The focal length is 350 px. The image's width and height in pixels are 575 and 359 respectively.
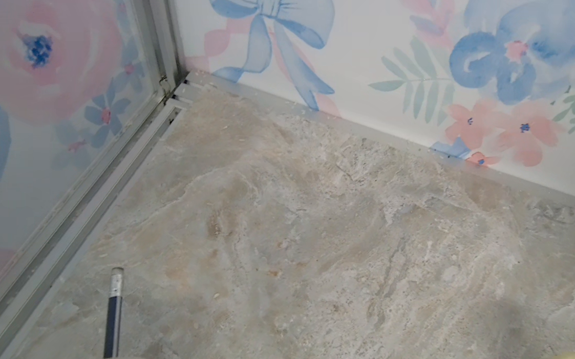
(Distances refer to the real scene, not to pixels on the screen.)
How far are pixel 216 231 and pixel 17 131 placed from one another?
17.3 cm

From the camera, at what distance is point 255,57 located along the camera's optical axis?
1.520 ft

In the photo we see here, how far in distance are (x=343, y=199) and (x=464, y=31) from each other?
8.27 inches

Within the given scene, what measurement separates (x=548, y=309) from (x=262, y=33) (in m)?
0.429

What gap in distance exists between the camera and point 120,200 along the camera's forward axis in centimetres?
36.5

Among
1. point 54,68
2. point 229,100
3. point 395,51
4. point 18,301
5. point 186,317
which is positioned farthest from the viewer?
point 229,100

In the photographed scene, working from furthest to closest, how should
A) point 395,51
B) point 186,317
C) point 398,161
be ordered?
1. point 398,161
2. point 395,51
3. point 186,317

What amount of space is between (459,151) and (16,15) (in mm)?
453

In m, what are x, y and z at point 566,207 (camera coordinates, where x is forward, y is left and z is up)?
(0.394, -0.363, -0.033)

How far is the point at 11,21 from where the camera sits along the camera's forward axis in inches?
12.45

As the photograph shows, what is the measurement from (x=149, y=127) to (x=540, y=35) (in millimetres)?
426

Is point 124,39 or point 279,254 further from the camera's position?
point 124,39

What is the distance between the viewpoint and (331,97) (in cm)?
46.1

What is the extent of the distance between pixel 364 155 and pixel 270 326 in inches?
8.46

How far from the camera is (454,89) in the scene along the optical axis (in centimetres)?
39.3

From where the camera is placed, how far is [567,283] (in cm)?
33.1

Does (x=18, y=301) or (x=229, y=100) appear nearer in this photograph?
(x=18, y=301)

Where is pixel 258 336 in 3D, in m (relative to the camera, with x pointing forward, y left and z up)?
(0.294, 0.021, -0.121)

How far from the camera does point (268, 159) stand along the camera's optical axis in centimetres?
40.4

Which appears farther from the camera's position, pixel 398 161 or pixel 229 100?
pixel 229 100

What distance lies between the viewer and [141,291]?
0.314m

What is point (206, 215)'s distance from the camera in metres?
0.359

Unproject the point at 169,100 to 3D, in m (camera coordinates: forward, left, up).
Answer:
(0.469, 0.134, 0.087)
